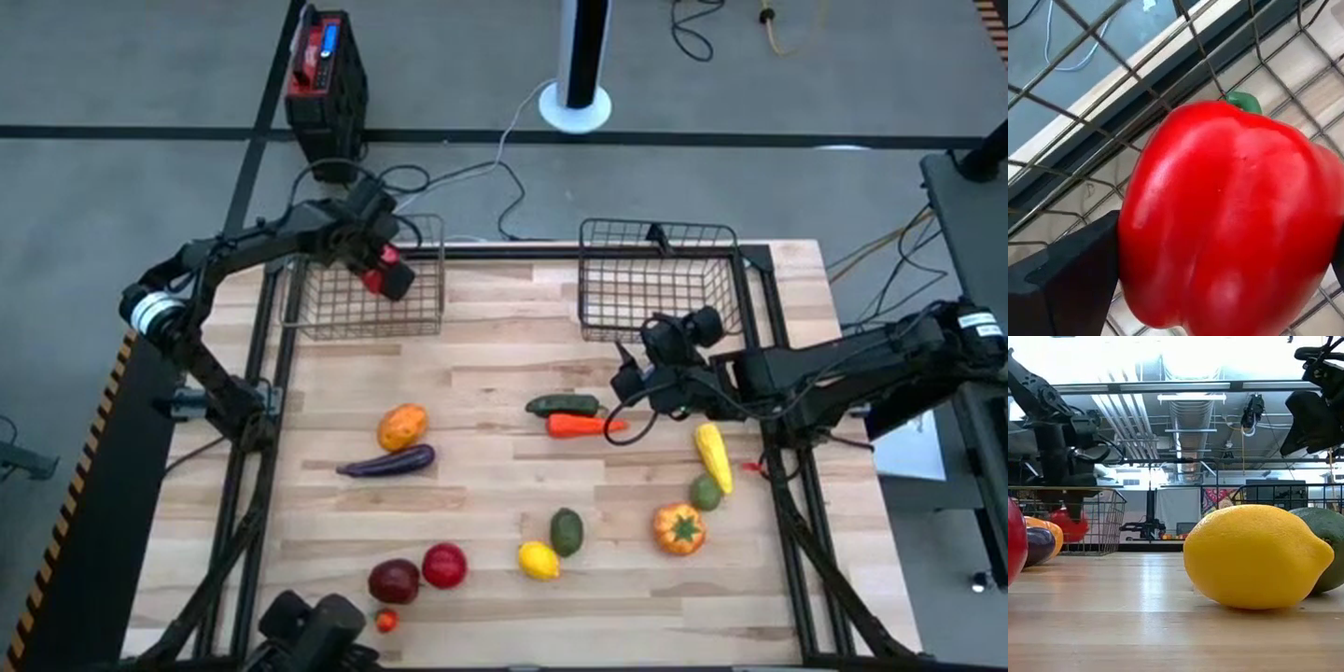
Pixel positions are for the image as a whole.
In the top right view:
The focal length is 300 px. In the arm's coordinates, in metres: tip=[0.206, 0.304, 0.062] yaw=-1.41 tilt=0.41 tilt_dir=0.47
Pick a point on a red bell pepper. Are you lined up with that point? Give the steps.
Red bell pepper: at (1230, 215)
Where the gripper would land: (1227, 223)
Error right in the image ≈ 0.002 m
Error up in the image ≈ 0.006 m
Image right, in the arm's axes = (cos(yaw), sin(yaw)) = (cos(-1.41), sin(-1.41)) = (0.160, -0.987)
Image up, in the arm's axes = (-sin(yaw), cos(yaw)) = (0.987, 0.160)
Move = error right × image right + error up × image up = 0.002 × (0.160, -0.987) + 0.006 × (0.987, 0.160) = (0.006, -0.001) m
Goal = tip + move = (0.206, 0.304) + (0.006, -0.001) = (0.212, 0.303) m
Length of the move = √(0.006² + (-0.001)²) = 0.006 m
Lined up (within 0.02 m)? 0.006 < 0.02, so yes
